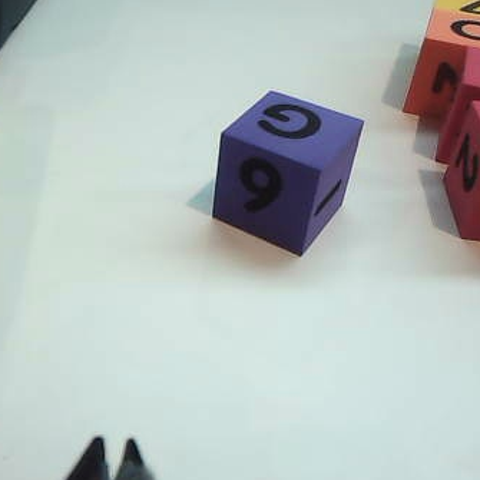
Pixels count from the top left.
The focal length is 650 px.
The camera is 20 centimeters above the table.
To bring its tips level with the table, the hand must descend 12 centimeters.
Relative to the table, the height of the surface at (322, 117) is 5 centimeters.
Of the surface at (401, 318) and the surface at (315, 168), the surface at (401, 318) is lower.
